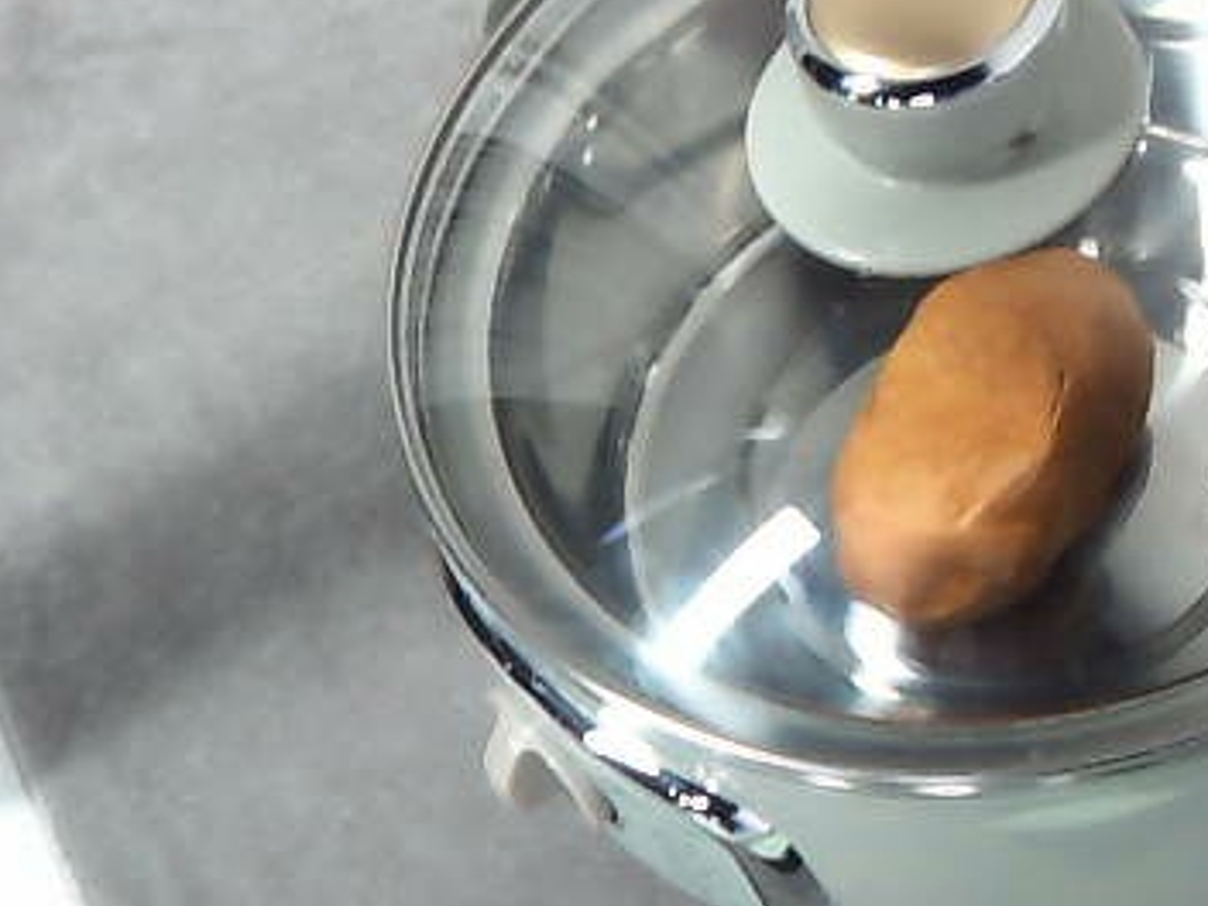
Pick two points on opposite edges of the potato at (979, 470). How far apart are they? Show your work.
Real size ~ 9.0 cm
Edges: (903, 624), (1086, 258)
Size in pixels = sqrt((1086 - 903)**2 + (624 - 258)**2) = 409 px
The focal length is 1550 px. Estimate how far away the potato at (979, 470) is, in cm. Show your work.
Distance from the camera = focal length * real size / size in pixels = 1550 * 9.0 / 409 = 34.1 cm
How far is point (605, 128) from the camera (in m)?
0.369
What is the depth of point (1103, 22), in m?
0.266
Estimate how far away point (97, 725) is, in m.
0.476
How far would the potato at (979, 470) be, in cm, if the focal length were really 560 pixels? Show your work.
Distance from the camera = focal length * real size / size in pixels = 560 * 9.0 / 409 = 12.3 cm
